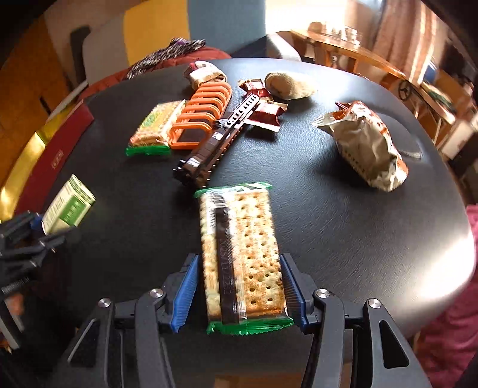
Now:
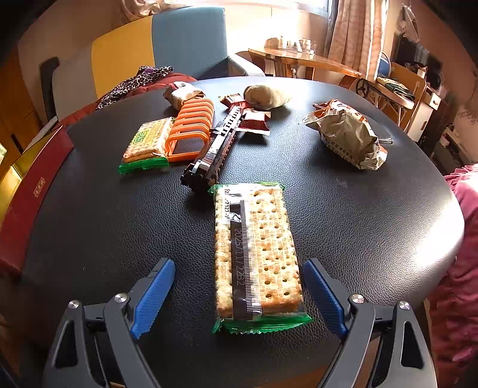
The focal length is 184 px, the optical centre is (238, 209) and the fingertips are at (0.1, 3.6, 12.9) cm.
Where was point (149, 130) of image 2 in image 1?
[160, 113]
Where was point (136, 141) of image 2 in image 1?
[145, 124]
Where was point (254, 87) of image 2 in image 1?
[275, 75]
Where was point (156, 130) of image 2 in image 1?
[165, 114]
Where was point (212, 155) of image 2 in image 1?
[206, 151]
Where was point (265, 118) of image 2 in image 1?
[278, 111]
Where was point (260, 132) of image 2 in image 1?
[268, 128]
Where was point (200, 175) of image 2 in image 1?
[186, 175]
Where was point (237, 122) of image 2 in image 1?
[248, 113]
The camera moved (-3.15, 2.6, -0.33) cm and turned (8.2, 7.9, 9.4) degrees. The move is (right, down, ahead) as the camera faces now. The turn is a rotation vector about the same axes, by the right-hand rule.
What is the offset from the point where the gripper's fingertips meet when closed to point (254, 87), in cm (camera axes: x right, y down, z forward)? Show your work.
Match in image 1: (275, 75)
Lens distortion: significant, but it mostly cancels in the depth
Corrected for the turn = (275, 75) rotated by (-8.2, -7.9, -9.4) degrees = (229, 111)
Disparity in x = 229 - 254 = -25 px
Pixels from centre = 229 - 238 = -9 px
Depth = (focal length * move right - pixels from centre * move ahead) / disparity = (184 * (-3.15) - (-9) * (-0.33)) / (-25) = (-579.6 - 2.97) / (-25) = -582.57 / (-25) = 23.3 cm
Right of the camera: about 2.5 cm
Down from the camera: about -18.4 cm
From the fingertips = (right, down, depth) - fingertips = (2.5, -18.4, 23.3) - (0.1, 3.6, 12.9) = (2.4, -22.0, 10.4) cm
Would closing now pinch that exact spot? no
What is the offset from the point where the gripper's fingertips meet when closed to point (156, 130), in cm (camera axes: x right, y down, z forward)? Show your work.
Match in image 1: (165, 114)
Lens distortion: significant, but it mostly cancels in the depth
Corrected for the turn = (165, 114) rotated by (-8.2, -7.9, -9.4) degrees = (126, 155)
Disparity in x = 126 - 156 = -30 px
Pixels from centre = 126 - 238 = -112 px
Depth = (focal length * move right - pixels from centre * move ahead) / disparity = (184 * (-3.15) - (-112) * (-0.33)) / (-30) = (-579.6 - 36.96) / (-30) = -616.56 / (-30) = 20.6 cm
Right of the camera: about -10.7 cm
Down from the camera: about -10.3 cm
From the fingertips = (right, down, depth) - fingertips = (-10.7, -10.3, 20.6) - (0.1, 3.6, 12.9) = (-10.8, -13.9, 7.7) cm
Would closing now pinch that exact spot? no
